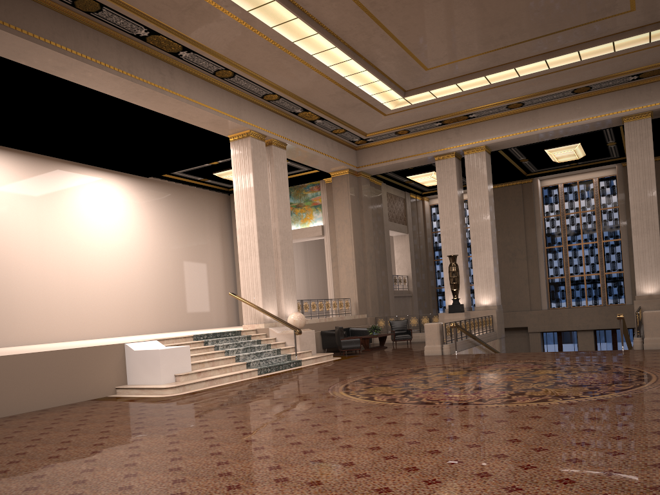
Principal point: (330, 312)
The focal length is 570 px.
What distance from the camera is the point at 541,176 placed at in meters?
24.2

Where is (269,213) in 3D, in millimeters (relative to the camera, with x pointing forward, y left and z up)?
(15963, 1712, 2802)

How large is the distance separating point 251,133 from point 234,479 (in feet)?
41.4

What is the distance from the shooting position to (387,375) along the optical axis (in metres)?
10.8

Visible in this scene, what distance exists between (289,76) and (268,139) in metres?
2.30

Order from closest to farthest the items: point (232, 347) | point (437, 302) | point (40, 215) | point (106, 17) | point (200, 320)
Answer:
point (106, 17) → point (232, 347) → point (40, 215) → point (200, 320) → point (437, 302)

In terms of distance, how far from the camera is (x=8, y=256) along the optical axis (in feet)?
49.8

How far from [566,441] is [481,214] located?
584 inches

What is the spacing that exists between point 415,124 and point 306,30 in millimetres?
7424

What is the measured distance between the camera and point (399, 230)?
79.9ft

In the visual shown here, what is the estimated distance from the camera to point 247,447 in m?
5.64

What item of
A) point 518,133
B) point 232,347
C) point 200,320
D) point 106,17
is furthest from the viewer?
point 200,320

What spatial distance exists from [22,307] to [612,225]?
21874 millimetres

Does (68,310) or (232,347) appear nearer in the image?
(232,347)

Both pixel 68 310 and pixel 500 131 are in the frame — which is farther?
pixel 500 131

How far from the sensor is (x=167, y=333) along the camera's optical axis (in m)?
18.1

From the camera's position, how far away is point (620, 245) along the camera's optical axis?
920 inches

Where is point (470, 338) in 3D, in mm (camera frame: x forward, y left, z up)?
(16015, -3972, -716)

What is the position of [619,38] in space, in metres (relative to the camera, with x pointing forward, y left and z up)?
(13.66, -6.96, 6.59)

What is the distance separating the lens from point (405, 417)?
6.55m

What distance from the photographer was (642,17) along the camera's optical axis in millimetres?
12917

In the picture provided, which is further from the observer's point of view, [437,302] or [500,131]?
[437,302]

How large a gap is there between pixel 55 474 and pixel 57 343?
35.4 ft
